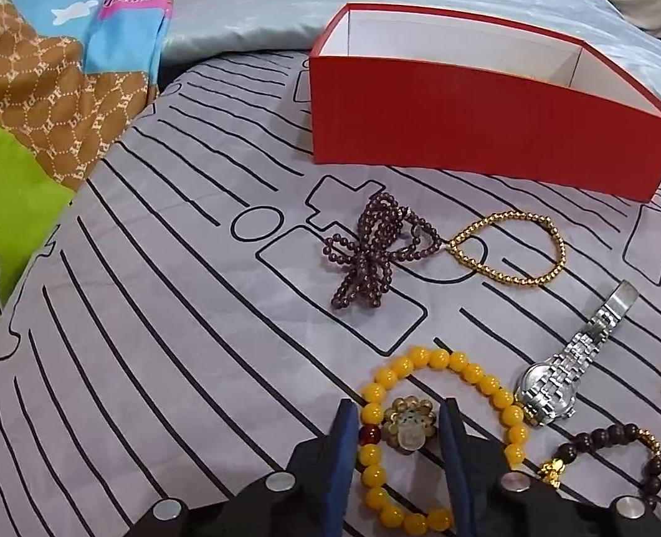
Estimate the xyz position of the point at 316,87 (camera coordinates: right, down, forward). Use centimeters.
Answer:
(-1.0, -9.2, 18.1)

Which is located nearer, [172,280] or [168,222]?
[172,280]

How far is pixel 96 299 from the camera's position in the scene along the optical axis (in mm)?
161

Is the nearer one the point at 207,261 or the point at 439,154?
the point at 207,261

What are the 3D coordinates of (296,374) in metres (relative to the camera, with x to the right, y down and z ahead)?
(-0.013, 0.038, 0.136)

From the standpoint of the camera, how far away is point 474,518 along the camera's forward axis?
0.060 meters

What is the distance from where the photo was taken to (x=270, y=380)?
0.442ft

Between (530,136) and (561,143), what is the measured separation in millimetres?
20

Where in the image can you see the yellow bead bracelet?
[439,443]

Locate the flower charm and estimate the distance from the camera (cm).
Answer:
(407, 427), 11.7 cm

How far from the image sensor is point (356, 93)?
18.1cm

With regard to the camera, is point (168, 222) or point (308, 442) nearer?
point (308, 442)

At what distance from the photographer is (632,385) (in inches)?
4.73

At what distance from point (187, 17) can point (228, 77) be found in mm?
203

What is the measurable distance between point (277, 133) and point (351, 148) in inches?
2.53

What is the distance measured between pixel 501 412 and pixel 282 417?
7.9 centimetres

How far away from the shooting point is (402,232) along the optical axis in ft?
0.590

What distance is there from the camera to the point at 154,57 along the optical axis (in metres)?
0.344

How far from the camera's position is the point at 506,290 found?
155 millimetres
